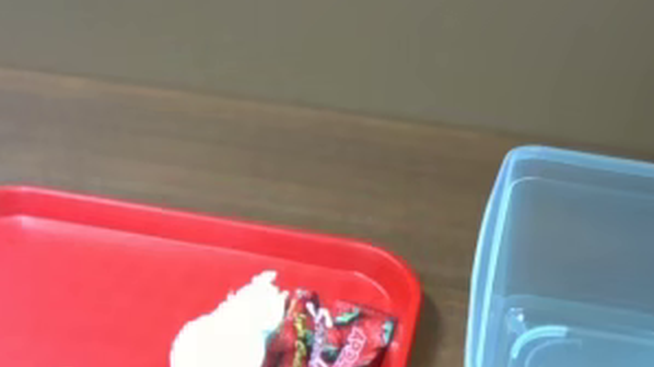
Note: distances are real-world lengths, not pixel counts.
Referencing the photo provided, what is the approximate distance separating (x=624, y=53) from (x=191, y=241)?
1.174ft

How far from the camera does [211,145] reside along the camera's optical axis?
22.67 inches

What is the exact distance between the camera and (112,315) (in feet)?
1.30

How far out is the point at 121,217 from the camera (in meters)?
0.46

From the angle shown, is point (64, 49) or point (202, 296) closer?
point (202, 296)

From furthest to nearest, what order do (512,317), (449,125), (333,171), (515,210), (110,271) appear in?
(449,125) > (333,171) > (110,271) > (512,317) > (515,210)

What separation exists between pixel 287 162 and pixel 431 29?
0.16 metres

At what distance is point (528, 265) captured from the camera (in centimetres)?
37.9

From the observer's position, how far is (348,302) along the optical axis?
40.0 centimetres

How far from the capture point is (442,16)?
1.846 ft

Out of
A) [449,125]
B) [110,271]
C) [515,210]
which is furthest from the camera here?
[449,125]

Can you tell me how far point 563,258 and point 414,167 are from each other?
0.19m

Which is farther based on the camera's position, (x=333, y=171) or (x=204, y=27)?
(x=204, y=27)

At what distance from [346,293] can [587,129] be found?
0.29m

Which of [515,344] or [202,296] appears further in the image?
[202,296]

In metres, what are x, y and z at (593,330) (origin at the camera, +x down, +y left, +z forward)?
(0.082, -0.147, 0.379)

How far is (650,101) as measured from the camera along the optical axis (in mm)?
551

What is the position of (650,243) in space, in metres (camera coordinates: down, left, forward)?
(0.032, -0.169, 0.352)

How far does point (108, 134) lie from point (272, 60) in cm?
14.5

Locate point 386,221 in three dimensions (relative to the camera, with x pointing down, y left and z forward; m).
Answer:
(0.026, -0.041, 0.482)

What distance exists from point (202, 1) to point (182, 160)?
148mm

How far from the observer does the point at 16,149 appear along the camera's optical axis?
563mm

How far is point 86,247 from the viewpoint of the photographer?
451 mm
